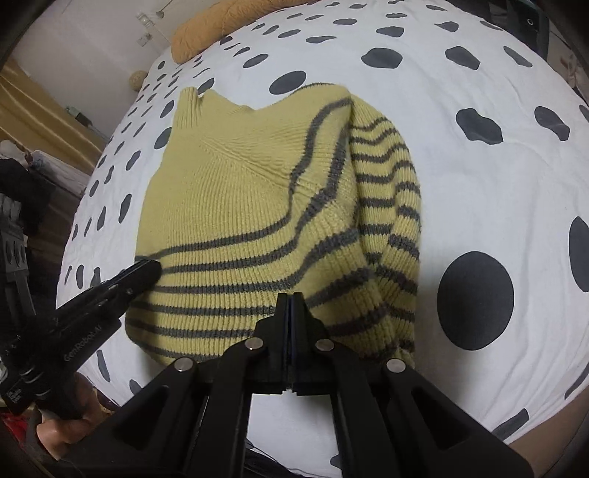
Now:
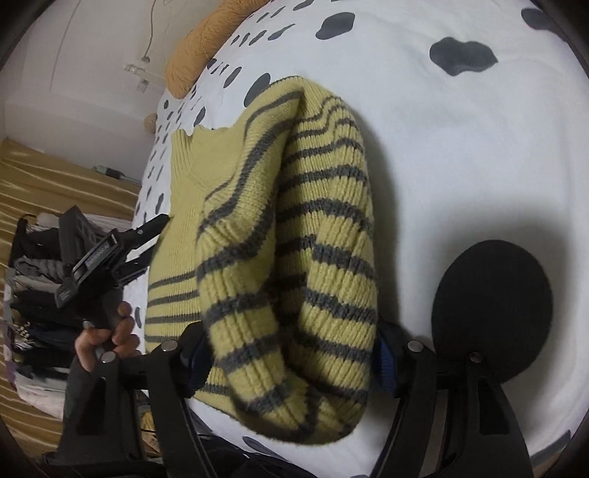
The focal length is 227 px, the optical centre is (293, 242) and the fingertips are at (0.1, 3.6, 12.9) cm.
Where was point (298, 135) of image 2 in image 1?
[354, 139]
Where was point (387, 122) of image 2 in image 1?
[418, 155]
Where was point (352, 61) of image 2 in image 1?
[394, 96]
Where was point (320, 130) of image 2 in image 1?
[371, 142]
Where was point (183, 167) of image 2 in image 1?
[188, 125]
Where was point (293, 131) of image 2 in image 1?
[350, 134]
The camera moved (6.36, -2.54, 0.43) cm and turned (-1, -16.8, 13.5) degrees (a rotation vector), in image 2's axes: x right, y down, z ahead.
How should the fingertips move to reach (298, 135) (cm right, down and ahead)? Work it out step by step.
In image 1: (354, 139)
Lens distortion: large, but it has little effect on this depth
Without the rotation = (354, 139) rotated by (1, 16.8, -13.5) degrees = (403, 100)
Disparity in x = 403 - 298 = 105 px
Pixels from centre = 403 - 293 = 110 px
Depth = (focal length * move right - pixels from centre * move ahead) / disparity = (227 * 6.36 - 110 * 0.43) / 105 = (1443.72 - 47.3) / 105 = 1396.42 / 105 = 13.3 cm
Right of the camera ≈ 0.3 cm
Down from the camera ≈ -6.9 cm
Offset = (right, down, depth) - fingertips = (0.3, -6.9, 13.3) - (0.1, 3.6, 12.9) = (0.2, -10.5, 0.4) cm
Between the fingers? no
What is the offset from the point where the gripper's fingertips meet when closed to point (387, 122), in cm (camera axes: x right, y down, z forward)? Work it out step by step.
In image 1: (418, 155)
Lens distortion: too large to triangulate
Depth ≈ 11.7 cm
Right of the camera ≈ 5.7 cm
Down from the camera ≈ -7.4 cm
Offset = (right, down, depth) - fingertips = (5.7, -7.4, 11.7) - (0.1, 3.6, 12.9) = (5.6, -11.0, -1.2) cm
Between the fingers? no
